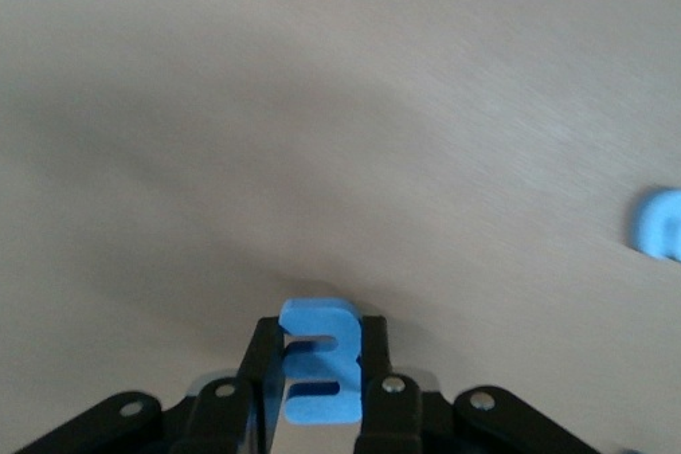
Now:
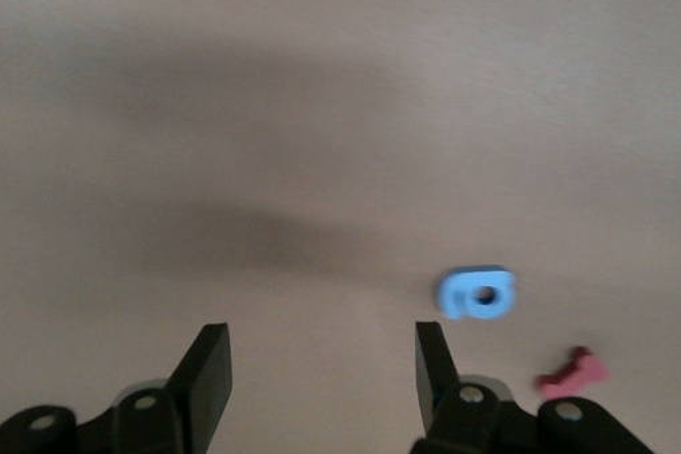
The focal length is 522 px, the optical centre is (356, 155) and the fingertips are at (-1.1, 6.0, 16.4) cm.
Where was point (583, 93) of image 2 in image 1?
out of view
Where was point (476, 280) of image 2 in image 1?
out of view
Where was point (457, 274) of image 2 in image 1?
[675, 193]
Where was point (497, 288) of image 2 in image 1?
out of view
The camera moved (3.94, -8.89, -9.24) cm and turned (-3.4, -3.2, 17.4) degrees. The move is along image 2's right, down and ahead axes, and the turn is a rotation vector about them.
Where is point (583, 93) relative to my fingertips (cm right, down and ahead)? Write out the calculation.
Match in image 1: out of view, so can't triangulate
Depth ≈ 23.7 cm
Right of the camera = (x − centre x) × depth ÷ focal length = (583 − 356) × 23.7 ÷ 522 = 10.3 cm
Down from the camera = (y − centre y) × depth ÷ focal length = (93 − 155) × 23.7 ÷ 522 = -2.8 cm
From the fingertips = (right, down, depth) − fingertips = (10.3, -2.8, 23.7) − (-1.1, 6.0, 16.4) = (11.4, -8.8, 7.3) cm
Would the fingertips close on that exact spot? no
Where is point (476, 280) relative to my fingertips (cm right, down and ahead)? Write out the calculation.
Match in image 1: out of view, so can't triangulate
Depth ≈ 24.7 cm
Right of the camera = (x − centre x) × depth ÷ focal length = (476 − 356) × 24.7 ÷ 522 = 5.7 cm
Down from the camera = (y − centre y) × depth ÷ focal length = (280 − 155) × 24.7 ÷ 522 = 5.9 cm
From the fingertips = (right, down, depth) − fingertips = (5.7, 5.9, 24.7) − (-1.1, 6.0, 16.4) = (6.8, -0.1, 8.3) cm
Would the fingertips close on that exact spot? no
